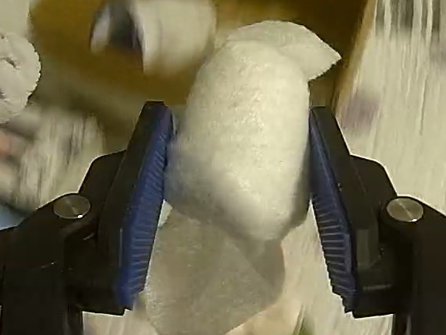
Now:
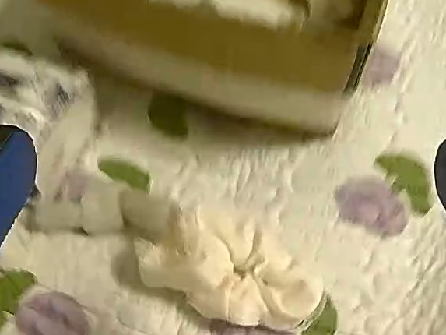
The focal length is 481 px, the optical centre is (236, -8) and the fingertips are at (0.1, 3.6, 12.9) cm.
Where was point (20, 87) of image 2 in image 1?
[37, 142]
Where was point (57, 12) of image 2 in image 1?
[68, 68]
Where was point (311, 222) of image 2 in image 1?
[293, 250]
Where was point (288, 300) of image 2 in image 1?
[270, 317]
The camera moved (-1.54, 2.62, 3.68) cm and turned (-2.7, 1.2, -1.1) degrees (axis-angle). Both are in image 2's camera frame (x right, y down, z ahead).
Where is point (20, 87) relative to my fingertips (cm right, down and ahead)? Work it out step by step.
Same point in image 1: (37, 142)
Lens distortion: too large to triangulate
Depth: about 26.4 cm
Right of the camera: about -12.9 cm
Down from the camera: about 5.7 cm
Offset = (right, down, depth) - fingertips = (-12.9, 5.7, 26.4) - (0.1, 3.6, 12.9) = (-13.0, 2.1, 13.5) cm
If I closed now, would that point be between the fingertips? no
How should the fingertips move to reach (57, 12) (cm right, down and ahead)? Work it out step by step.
Same point in image 1: (68, 68)
Lens distortion: too large to triangulate
Depth: about 29.0 cm
Right of the camera: about -11.3 cm
Down from the camera: about 1.2 cm
Offset = (right, down, depth) - fingertips = (-11.3, 1.2, 29.0) - (0.1, 3.6, 12.9) = (-11.4, -2.4, 16.1) cm
If I closed now, would that point be between the fingertips? no
